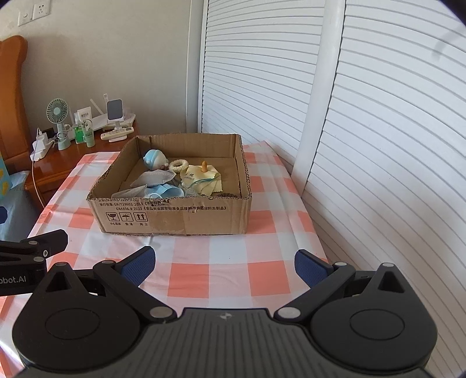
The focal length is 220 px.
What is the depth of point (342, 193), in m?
0.387
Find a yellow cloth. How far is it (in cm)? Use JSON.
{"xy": [201, 177], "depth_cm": 42.5}
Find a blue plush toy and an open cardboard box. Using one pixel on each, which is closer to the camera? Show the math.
Blue plush toy: at (154, 158), depth ≈ 43.2 cm
Open cardboard box: at (175, 215), depth ≈ 31.0 cm
Compare the depths: 31.0 < 43.2
Closer: open cardboard box
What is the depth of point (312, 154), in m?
0.432
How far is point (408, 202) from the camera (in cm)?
25.6
